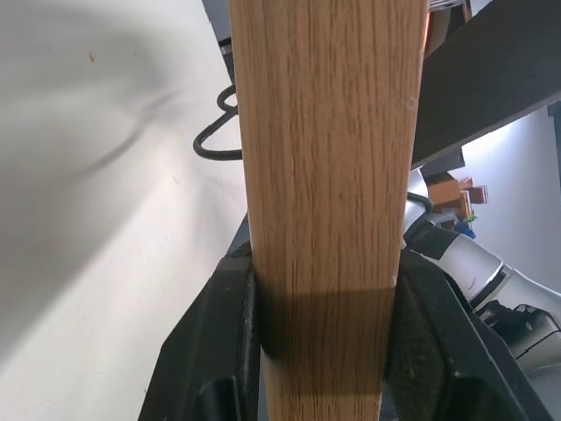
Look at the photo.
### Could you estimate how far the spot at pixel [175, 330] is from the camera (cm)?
6.6 cm.

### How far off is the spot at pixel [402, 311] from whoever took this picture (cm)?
7.3 cm.

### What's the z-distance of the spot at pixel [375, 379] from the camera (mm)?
83 mm.

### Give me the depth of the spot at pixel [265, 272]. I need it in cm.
7.5 cm.

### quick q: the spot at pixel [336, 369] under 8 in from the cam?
Yes.

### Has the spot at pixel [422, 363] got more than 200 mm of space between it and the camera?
No.

